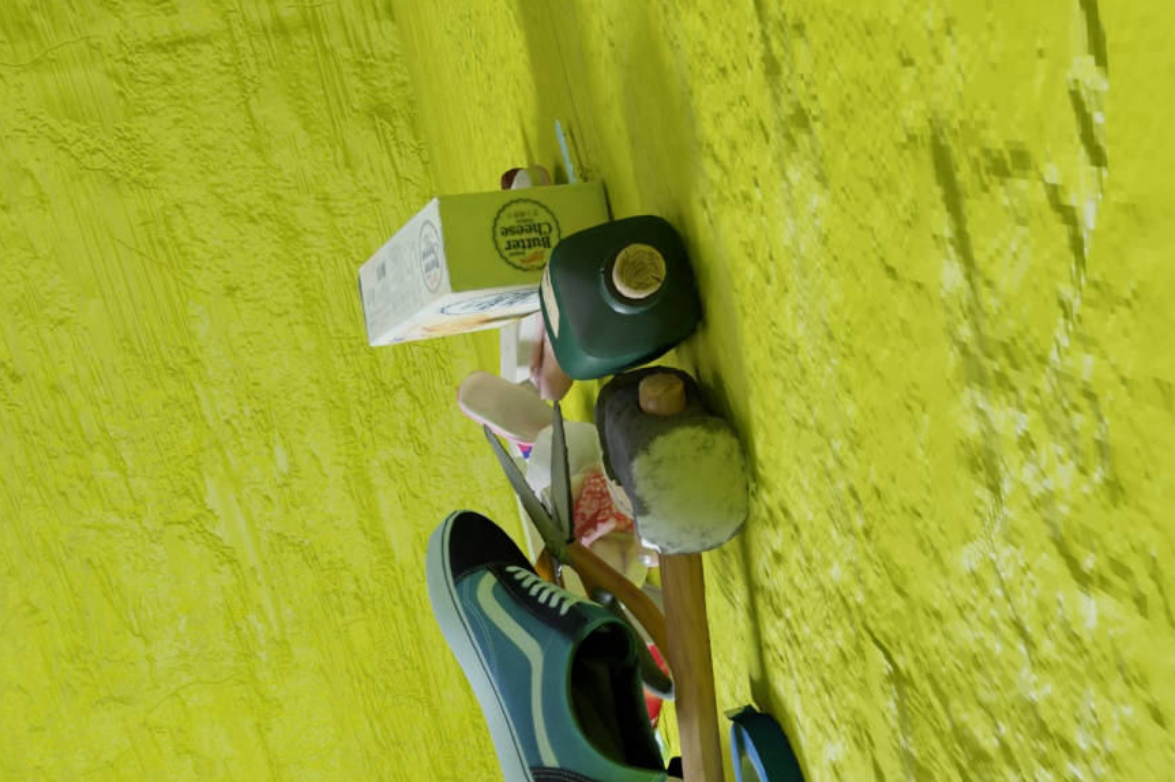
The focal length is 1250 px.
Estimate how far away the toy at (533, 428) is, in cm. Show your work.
Opposite edges: (474, 371), (583, 593)
True span across the line of sight ≈ 16.4 cm
Span in the image = √((583 − 474)² + (593 − 371)²) = 247 px
Depth = focal length × true span ÷ span in the image = 1250 × 16.4 ÷ 247 = 83.0 cm
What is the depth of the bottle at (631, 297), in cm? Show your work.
Opposite edges: (544, 324), (695, 274)
True span across the line of sight ≈ 7.3 cm
Span in the image = √((695 − 544)² + (324 − 274)²) = 159 px
Depth = focal length × true span ÷ span in the image = 1250 × 7.3 ÷ 159 = 57.4 cm
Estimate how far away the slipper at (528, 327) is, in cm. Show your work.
Opposite edges: (526, 166), (523, 457)
True span across the line of sight ≈ 22.3 cm
Span in the image = √((526 − 523)² + (457 − 166)²) = 291 px
Depth = focal length × true span ÷ span in the image = 1250 × 22.3 ÷ 291 = 95.8 cm
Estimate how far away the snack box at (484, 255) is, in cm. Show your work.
Opposite edges: (370, 257), (609, 219)
True span across the line of sight ≈ 15.3 cm
Span in the image = √((609 − 370)² + (257 − 219)²) = 242 px
Depth = focal length × true span ÷ span in the image = 1250 × 15.3 ÷ 242 = 79.0 cm
